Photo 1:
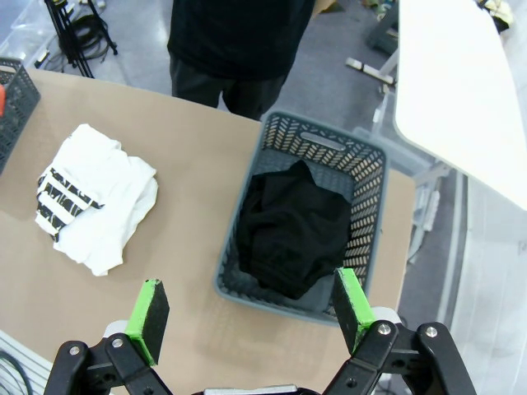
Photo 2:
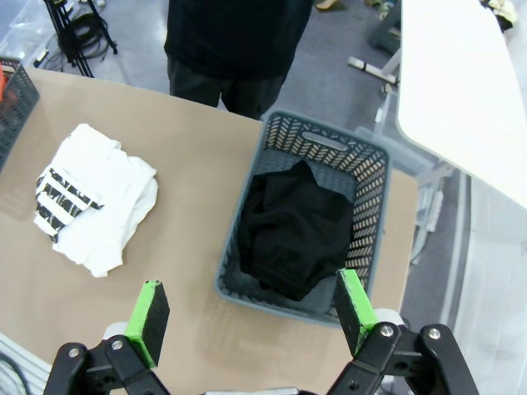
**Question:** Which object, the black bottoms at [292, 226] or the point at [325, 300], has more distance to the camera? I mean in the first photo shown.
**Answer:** The point at [325, 300] is further away.

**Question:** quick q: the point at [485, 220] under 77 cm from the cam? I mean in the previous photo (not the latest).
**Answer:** no

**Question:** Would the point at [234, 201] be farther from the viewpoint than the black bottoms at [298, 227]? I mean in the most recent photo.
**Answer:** yes

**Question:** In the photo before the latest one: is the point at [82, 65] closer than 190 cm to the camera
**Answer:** yes

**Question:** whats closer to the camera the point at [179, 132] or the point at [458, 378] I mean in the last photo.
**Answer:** I'd say the point at [458, 378].

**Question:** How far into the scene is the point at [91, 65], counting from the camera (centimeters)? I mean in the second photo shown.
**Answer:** That's 155.9 cm.

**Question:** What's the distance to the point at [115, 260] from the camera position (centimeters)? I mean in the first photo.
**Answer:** Around 45.2 cm.

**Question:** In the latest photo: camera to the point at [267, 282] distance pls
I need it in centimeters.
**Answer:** Close to 42.2 cm.

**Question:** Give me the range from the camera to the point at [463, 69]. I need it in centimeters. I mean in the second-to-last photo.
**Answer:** Estimated at 78.4 cm.

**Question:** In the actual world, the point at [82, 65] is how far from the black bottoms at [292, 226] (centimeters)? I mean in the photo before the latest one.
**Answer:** Around 155.8 cm, point to point.

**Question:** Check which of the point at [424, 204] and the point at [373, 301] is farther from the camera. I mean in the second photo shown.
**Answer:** The point at [424, 204], I'd say.

